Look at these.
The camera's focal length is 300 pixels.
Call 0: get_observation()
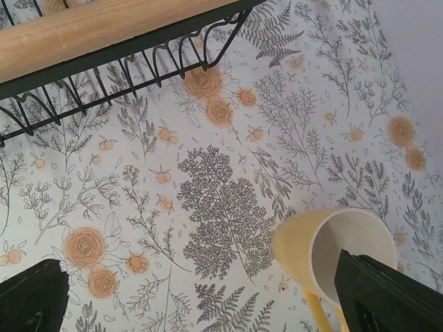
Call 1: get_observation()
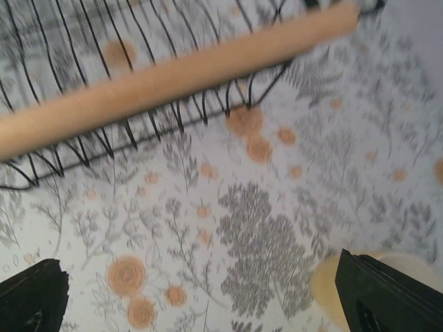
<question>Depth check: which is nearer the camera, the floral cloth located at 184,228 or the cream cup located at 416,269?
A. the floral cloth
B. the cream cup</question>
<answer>B. the cream cup</answer>
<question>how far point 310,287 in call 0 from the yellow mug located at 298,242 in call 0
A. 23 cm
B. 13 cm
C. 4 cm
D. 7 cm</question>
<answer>C. 4 cm</answer>
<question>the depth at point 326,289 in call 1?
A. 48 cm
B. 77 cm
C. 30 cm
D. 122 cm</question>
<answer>C. 30 cm</answer>
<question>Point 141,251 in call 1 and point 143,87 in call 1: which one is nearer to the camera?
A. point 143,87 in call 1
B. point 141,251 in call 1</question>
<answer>A. point 143,87 in call 1</answer>
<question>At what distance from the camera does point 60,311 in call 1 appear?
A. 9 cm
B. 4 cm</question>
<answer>A. 9 cm</answer>
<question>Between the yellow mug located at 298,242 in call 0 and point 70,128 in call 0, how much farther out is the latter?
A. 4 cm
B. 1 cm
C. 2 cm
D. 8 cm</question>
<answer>A. 4 cm</answer>
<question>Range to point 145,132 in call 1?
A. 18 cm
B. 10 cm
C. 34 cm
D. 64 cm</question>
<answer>C. 34 cm</answer>
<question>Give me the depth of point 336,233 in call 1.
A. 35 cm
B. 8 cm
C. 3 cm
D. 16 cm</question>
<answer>A. 35 cm</answer>
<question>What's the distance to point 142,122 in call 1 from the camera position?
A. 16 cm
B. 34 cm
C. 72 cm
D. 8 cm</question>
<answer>B. 34 cm</answer>
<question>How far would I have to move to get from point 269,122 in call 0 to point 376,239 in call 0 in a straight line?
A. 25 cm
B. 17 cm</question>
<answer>B. 17 cm</answer>
